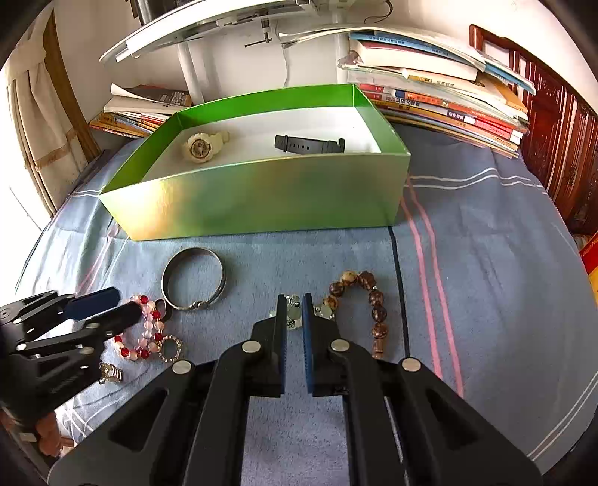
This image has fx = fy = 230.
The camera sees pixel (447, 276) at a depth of 6.0 inches.
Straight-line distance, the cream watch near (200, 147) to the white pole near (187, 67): 12.1 inches.
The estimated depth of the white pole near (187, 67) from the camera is 14.5 inches.
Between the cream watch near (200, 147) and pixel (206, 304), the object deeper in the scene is the cream watch near (200, 147).
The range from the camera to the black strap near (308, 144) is 9.6 inches.
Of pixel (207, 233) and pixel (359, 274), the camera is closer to pixel (359, 274).
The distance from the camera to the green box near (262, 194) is 6.5 inches.
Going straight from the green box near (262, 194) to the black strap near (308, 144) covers 4.6 inches.
